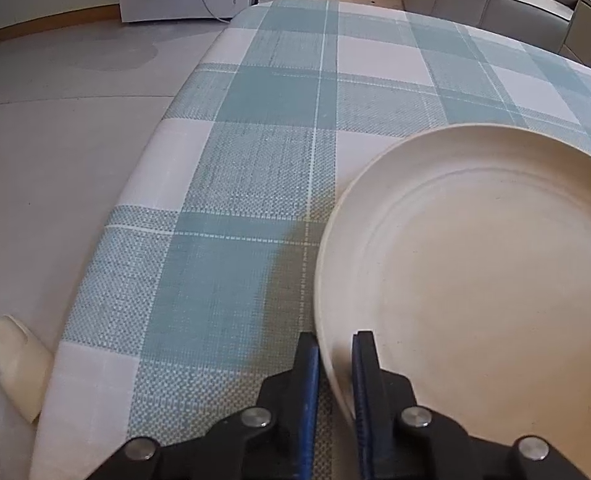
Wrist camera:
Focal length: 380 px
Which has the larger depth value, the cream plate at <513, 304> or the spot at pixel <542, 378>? The cream plate at <513, 304>.
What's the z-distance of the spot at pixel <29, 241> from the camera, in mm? 730 mm.
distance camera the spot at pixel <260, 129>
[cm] 21.6 cm.
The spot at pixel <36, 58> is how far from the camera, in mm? 1296 mm.
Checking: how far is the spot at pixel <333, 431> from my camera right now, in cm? 12.0 cm.
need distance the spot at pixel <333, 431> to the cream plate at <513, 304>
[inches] 3.8 in.
